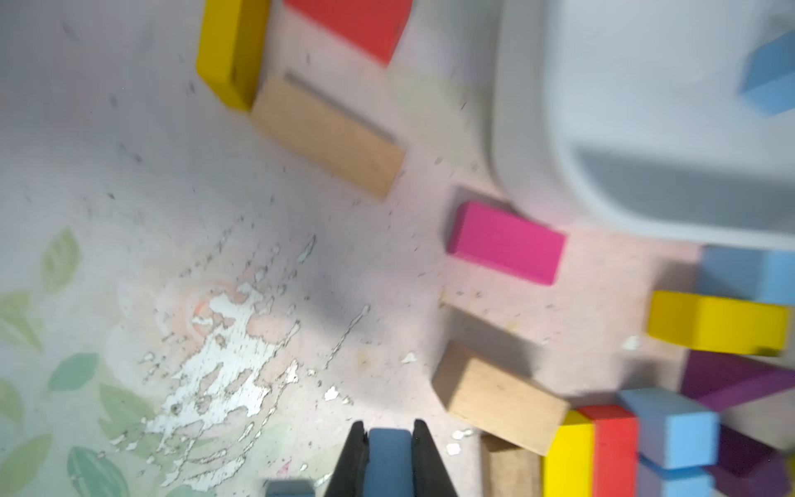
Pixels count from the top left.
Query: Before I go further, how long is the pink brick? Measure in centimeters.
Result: 6.1 cm
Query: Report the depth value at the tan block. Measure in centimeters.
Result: 14.0 cm
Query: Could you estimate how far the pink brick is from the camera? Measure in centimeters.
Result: 14.7 cm
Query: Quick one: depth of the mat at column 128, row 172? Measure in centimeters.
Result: 13.5 cm
